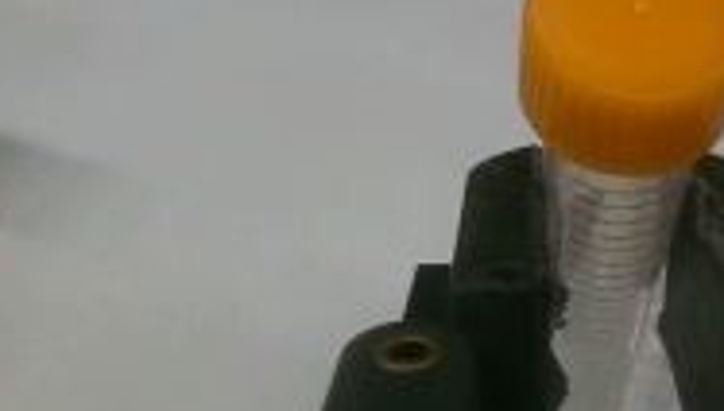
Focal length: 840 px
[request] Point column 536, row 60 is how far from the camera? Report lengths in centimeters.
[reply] 6.0 cm
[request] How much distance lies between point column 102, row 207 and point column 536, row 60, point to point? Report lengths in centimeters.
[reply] 28.9 cm
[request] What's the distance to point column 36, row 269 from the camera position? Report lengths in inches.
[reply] 12.4 in
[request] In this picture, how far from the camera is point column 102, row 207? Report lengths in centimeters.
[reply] 33.0 cm
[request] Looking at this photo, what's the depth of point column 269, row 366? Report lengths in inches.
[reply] 10.8 in
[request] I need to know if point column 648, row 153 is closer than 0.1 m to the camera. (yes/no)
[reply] yes
